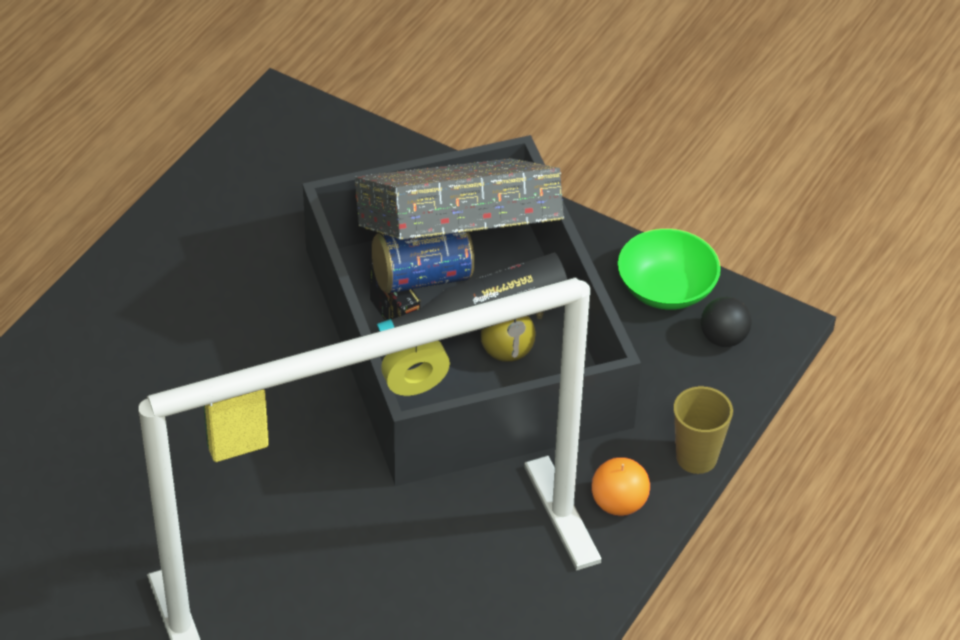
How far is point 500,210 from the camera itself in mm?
2837

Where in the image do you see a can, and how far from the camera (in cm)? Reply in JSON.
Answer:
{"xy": [422, 260], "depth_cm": 288.1}

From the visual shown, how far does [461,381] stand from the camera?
2915 millimetres

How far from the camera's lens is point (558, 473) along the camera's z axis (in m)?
2.712

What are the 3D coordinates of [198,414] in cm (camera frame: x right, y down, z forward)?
(-33.9, 11.4, 287.7)

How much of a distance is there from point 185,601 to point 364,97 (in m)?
2.061

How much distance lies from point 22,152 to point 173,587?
6.569 feet

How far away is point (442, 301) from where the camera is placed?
285.2cm

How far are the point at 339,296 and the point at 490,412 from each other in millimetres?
261

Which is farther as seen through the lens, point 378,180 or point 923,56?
point 923,56

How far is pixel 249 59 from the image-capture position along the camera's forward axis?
4606mm

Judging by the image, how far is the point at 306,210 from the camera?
2988 millimetres

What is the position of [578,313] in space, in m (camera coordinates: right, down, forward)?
(0.103, -0.007, 2.504)

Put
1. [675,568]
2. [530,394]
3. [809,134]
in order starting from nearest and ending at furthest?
[530,394]
[675,568]
[809,134]

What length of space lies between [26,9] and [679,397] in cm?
231.8

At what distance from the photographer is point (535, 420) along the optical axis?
9.192 ft

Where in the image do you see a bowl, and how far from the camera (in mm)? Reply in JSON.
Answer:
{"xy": [669, 268], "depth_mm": 3044}

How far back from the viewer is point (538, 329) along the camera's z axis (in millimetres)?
2973

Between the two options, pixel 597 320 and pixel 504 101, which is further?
pixel 504 101
